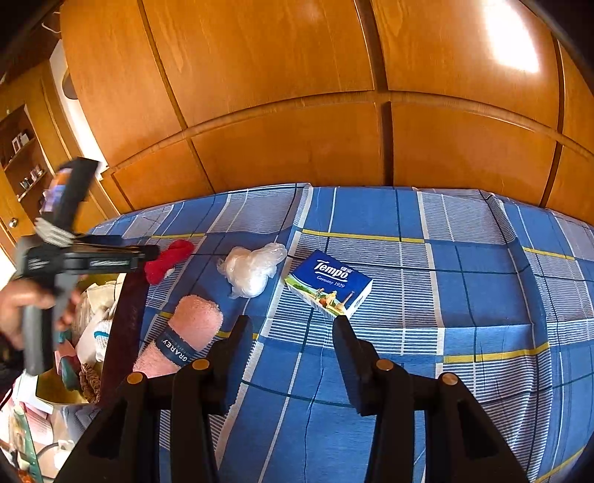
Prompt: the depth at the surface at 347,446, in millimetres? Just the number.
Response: 132

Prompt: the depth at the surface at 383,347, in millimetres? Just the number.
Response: 185

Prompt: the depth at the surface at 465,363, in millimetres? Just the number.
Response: 149

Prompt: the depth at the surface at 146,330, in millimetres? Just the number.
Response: 255

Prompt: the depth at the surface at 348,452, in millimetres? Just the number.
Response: 128

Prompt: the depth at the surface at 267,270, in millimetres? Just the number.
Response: 238

